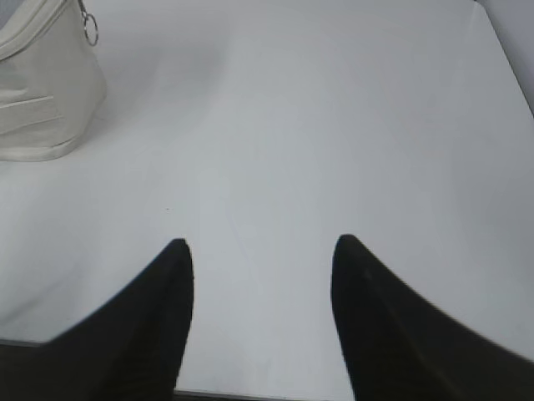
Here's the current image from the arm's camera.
Say whether the bag at [41, 91] is less than 500 mm from the pincer tips. Yes or no? Answer: Yes.
